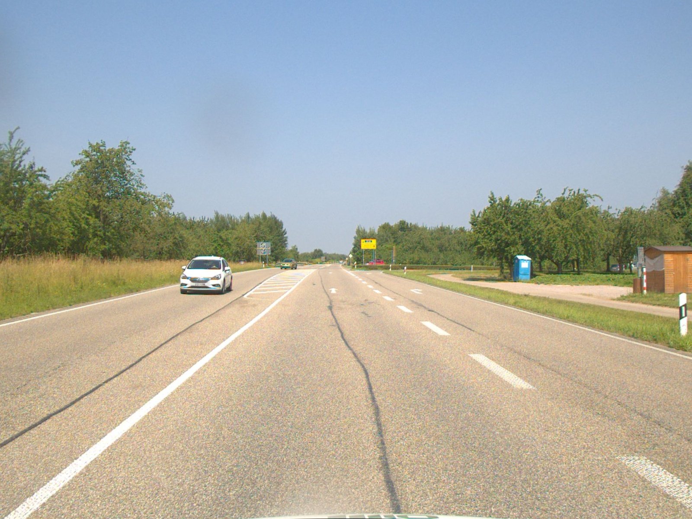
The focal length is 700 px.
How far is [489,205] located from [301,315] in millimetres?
53334

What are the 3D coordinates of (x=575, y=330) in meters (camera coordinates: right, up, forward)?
(5.03, -1.49, 15.28)

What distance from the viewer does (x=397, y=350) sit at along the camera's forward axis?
11661 millimetres

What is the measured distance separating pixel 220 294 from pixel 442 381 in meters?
20.6

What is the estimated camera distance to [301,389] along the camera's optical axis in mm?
8165

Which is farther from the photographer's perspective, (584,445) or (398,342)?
(398,342)

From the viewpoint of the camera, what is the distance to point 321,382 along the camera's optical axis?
338 inches

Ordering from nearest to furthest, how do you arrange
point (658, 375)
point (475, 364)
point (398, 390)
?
point (398, 390), point (658, 375), point (475, 364)

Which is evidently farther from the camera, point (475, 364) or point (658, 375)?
point (475, 364)

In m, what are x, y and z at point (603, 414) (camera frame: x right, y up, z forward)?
(2.56, -1.47, 6.95)

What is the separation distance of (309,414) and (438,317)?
1198 centimetres

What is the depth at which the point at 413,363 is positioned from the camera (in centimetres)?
1019

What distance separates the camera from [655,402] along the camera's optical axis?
764 centimetres

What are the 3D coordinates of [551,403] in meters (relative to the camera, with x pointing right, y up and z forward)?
(2.20, -1.47, 7.48)

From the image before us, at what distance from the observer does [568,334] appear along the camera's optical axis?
1444cm

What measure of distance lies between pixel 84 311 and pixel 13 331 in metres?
4.93

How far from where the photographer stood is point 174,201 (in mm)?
60844

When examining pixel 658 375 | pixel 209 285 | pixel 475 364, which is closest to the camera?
pixel 658 375

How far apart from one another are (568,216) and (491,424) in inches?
2575

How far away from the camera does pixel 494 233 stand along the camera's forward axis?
215 ft

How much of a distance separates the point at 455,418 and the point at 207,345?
634 cm

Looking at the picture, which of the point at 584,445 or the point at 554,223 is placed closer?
the point at 584,445

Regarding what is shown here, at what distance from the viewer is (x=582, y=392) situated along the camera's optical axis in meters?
8.08
